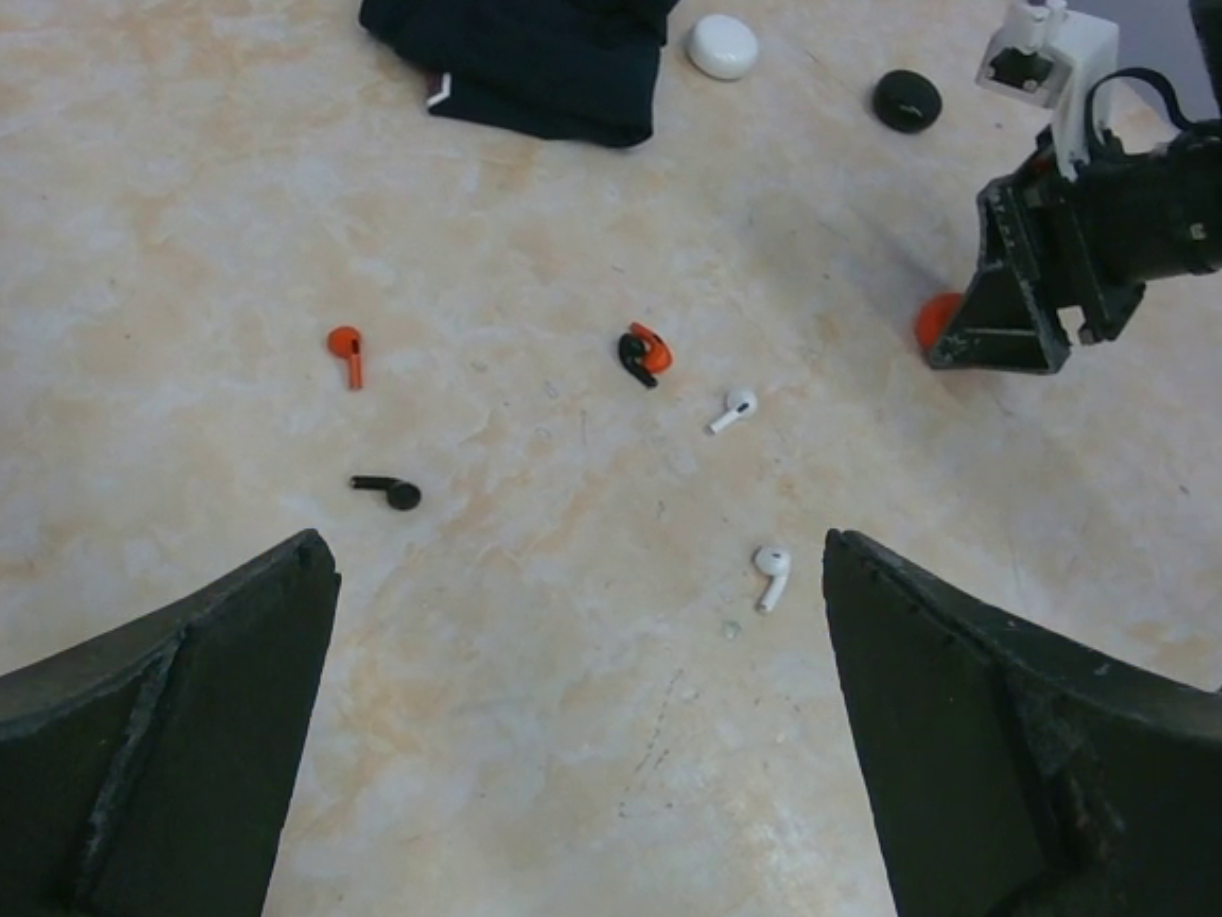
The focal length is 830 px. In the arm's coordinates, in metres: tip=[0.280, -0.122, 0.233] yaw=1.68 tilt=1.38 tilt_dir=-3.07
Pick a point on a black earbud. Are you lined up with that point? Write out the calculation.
Black earbud: pixel (389, 491)
Spot straight below the gripper: (482, 752)
Gap right in the picture ≈ -0.050 m
Gap up in the picture ≈ 0.107 m
Picture right, in the arm's axes = (cos(yaw), sin(yaw)) = (cos(1.68), sin(1.68)) = (-0.109, 0.994)
Picture up, in the arm's axes = (-sin(yaw), cos(yaw)) = (-0.994, -0.109)
Move = gap right × picture right + gap up × picture up = -0.050 × (-0.109, 0.994) + 0.107 × (-0.994, -0.109) = (-0.101, -0.061) m
Target = tip + move = (0.280, -0.122) + (-0.101, -0.061) = (0.179, -0.183) m
Length of the move = √((-0.101)² + (-0.061)²) = 0.118 m
Lined up (within 0.02 m)? 0.118 ≥ 0.02, so no
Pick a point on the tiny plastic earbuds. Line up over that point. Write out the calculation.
Tiny plastic earbuds: pixel (732, 410)
Spot straight below the gripper: (482, 752)
Gap right in the picture ≈ 0.117 m
Gap up in the picture ≈ 0.170 m
Picture right, in the arm's axes = (cos(yaw), sin(yaw)) = (cos(1.68), sin(1.68)) = (-0.109, 0.994)
Picture up, in the arm's axes = (-sin(yaw), cos(yaw)) = (-0.994, -0.109)
Move = gap right × picture right + gap up × picture up = 0.117 × (-0.109, 0.994) + 0.170 × (-0.994, -0.109) = (-0.182, 0.098) m
Target = tip + move = (0.280, -0.122) + (-0.182, 0.098) = (0.098, -0.024) m
Length of the move = √((-0.182)² + 0.098²) = 0.207 m
Lined up to begin with (within 0.02 m)? 0.207 ≥ 0.02, so no
